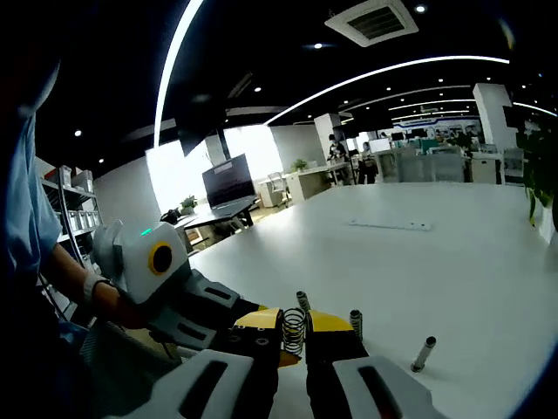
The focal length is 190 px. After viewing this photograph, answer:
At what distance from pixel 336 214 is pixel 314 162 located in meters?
4.134

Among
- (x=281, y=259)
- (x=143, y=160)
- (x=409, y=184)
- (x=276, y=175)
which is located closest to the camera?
(x=281, y=259)

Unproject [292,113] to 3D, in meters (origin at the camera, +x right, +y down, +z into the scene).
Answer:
(0.119, -3.284, 4.896)

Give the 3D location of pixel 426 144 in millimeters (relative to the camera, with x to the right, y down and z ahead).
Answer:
(2286, -1294, 2220)

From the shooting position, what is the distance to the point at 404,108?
13.997ft

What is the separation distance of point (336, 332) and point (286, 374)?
16.7cm

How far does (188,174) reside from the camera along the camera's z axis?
3.776 meters

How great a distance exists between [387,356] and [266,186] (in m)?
4.601

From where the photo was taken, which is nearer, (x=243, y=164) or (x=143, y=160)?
(x=243, y=164)

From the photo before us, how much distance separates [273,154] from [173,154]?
274.6 centimetres

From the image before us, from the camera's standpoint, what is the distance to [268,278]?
413 mm

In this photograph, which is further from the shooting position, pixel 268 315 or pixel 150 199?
pixel 150 199

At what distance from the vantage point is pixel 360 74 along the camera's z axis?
2443 mm

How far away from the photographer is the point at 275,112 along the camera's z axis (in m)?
4.251

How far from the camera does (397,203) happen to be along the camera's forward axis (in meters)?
0.627

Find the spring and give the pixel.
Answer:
[295, 327]

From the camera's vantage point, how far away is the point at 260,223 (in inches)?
34.78

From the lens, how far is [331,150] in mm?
4127
